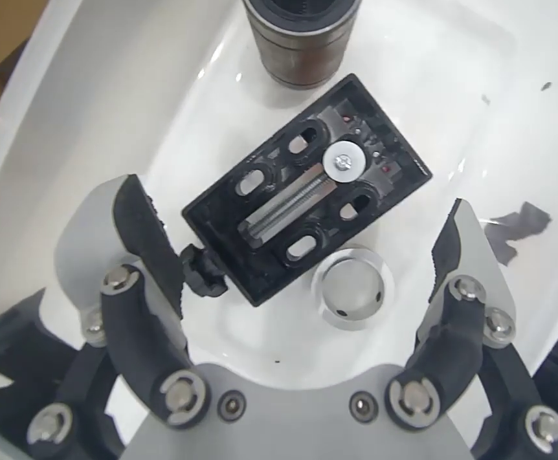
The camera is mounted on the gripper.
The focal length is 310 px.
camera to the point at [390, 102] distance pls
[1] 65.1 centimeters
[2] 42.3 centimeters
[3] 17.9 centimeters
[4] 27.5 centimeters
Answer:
3
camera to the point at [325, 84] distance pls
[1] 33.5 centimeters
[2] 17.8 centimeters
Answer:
2
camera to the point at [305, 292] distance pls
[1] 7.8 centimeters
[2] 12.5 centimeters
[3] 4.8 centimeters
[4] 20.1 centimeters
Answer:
4
